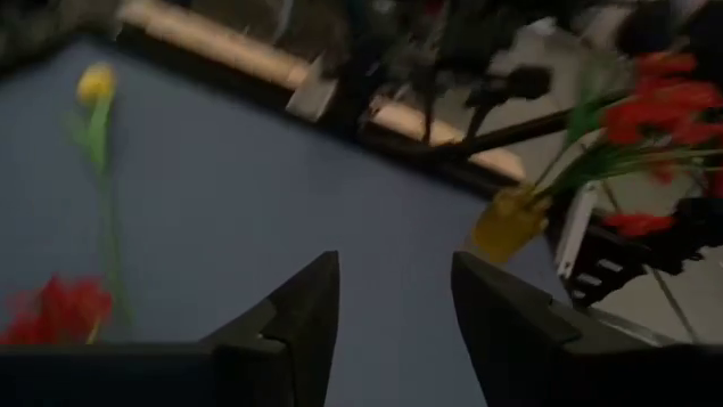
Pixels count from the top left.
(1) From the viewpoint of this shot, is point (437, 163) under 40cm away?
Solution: No
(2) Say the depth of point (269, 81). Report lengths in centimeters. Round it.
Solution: Maybe 57cm.
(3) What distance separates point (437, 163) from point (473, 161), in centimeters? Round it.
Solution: It comes to 9cm.
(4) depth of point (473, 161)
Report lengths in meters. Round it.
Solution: 0.63m, roughly.
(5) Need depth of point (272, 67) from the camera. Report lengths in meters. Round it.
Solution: 0.62m or so.
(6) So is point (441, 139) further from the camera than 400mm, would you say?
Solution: Yes
